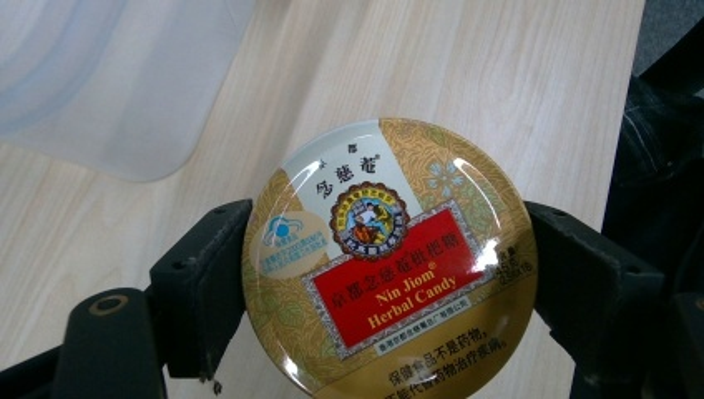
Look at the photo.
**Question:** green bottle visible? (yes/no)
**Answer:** No.

**Question:** What's the range from the camera to the candy tin @ 389,263? I need it in centimeters. A rough figure will do. Leave out the unit.
**Answer:** 8

